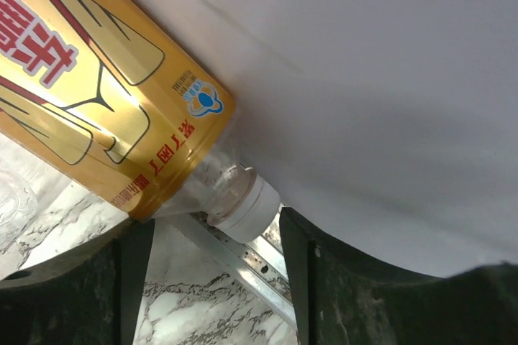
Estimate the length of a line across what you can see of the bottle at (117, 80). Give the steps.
True size ≈ 5.7 cm
Opposite edges: (59, 169), (154, 24)
Size in pixels = √((154 - 59)² + (169 - 24)²) = 173 px
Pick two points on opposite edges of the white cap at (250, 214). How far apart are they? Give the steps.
True size ≈ 2.6 cm
Opposite edges: (232, 237), (272, 187)
Size in pixels = √((272 - 232)² + (237 - 187)²) = 64 px
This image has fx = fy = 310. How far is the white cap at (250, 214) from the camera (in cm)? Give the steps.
Depth = focal length × true size / size in pixels = 310 × 2.6 / 64 = 12.6 cm
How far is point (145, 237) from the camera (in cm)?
13.3
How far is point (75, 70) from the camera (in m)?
0.09
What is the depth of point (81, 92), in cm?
9.3
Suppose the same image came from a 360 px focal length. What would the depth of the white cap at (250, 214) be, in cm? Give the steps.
Depth = focal length × true size / size in pixels = 360 × 2.6 / 64 = 14.6 cm
